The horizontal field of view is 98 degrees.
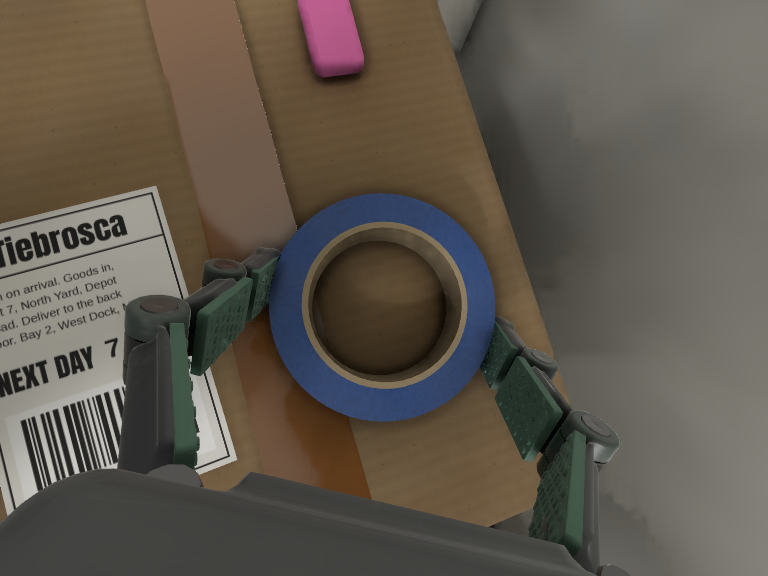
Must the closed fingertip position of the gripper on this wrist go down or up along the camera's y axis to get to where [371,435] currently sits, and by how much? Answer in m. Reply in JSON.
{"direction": "down", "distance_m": 0.066}

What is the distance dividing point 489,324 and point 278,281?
4.19 inches

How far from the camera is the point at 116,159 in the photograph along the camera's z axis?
0.591ft

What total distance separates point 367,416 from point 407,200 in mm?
108

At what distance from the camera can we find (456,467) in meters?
0.184

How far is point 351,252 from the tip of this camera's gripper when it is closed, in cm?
4.4

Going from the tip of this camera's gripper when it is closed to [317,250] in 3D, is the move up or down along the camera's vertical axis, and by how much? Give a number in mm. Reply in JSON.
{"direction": "up", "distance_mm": 31}

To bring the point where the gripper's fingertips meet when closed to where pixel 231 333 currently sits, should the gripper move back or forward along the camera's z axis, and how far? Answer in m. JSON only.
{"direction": "back", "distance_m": 0.043}

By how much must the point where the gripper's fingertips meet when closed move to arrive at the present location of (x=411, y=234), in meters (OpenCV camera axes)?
(0.015, -0.041, 0.004)

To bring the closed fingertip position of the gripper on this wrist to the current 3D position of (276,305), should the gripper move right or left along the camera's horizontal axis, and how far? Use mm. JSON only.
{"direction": "left", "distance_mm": 50}

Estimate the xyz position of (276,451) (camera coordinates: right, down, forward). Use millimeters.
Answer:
(-55, 84, 172)

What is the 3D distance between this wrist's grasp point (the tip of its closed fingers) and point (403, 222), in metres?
0.047

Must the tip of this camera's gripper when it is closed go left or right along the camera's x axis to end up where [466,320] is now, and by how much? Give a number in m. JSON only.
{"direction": "right", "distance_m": 0.042}

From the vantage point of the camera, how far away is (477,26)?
1.399 ft

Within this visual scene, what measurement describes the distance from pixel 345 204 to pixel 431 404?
0.107 m

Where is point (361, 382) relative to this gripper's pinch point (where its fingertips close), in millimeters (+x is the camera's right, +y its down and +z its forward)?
(-10, 32, -11)

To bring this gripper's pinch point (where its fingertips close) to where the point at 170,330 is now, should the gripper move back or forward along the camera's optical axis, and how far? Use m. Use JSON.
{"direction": "back", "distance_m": 0.080}

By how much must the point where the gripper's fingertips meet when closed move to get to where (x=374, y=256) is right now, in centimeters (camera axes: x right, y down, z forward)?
(-0.5, -3.1, 2.4)

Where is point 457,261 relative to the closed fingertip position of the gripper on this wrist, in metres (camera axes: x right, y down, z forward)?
(0.038, -0.026, 0.003)

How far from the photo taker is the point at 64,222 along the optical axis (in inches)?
6.77
